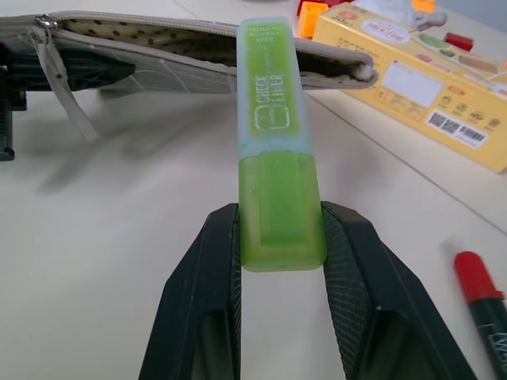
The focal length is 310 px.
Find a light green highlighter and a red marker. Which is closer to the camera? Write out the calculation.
Light green highlighter: at (280, 182), depth ~ 9.4 cm
Red marker: at (479, 289), depth ~ 18.5 cm
Compare the depths: 9.4 < 18.5
Closer to the camera: light green highlighter
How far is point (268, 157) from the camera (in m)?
0.098
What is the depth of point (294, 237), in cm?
8.6
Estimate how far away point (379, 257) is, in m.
0.066
